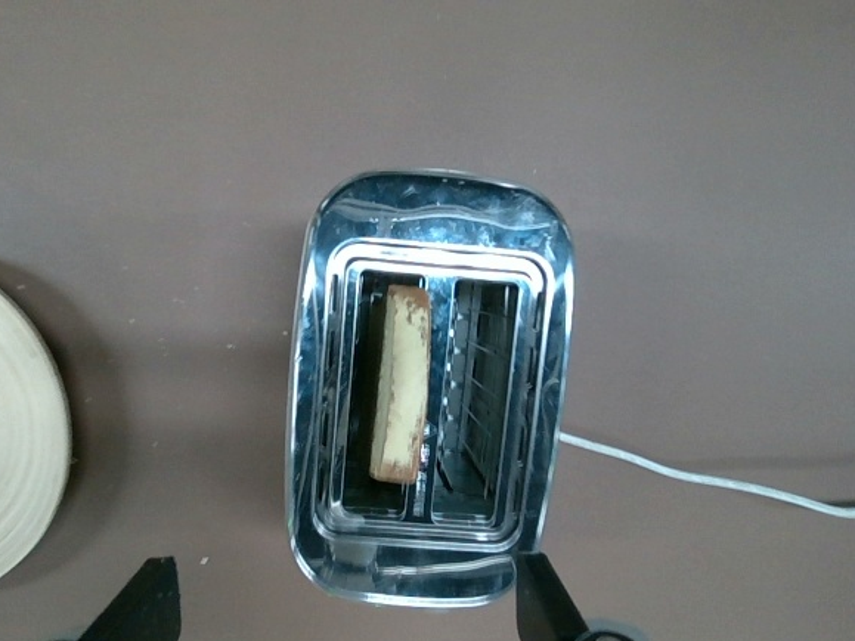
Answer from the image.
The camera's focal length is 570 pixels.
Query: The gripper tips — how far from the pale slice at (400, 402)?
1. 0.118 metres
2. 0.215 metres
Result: 1
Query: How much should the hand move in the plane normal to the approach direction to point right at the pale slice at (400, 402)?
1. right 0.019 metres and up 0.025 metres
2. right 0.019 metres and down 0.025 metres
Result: 1
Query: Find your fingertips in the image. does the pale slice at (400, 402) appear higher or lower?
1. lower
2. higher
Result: 2
